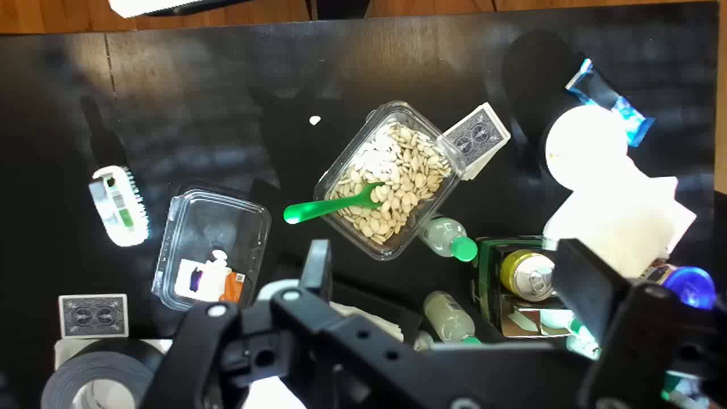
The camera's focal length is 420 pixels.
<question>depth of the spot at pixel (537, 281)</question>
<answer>50.9 centimetres</answer>
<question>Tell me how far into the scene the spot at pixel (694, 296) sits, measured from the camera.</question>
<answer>58.7 centimetres</answer>
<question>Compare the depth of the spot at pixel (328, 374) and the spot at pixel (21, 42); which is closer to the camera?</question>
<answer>the spot at pixel (328, 374)</answer>
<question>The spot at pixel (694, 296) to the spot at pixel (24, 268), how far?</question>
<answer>93.6 centimetres</answer>
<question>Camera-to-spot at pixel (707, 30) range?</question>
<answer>61.9 centimetres</answer>
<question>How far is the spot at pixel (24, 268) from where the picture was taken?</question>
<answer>57.8 centimetres</answer>
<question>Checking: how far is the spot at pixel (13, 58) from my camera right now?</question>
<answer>54.9 centimetres</answer>
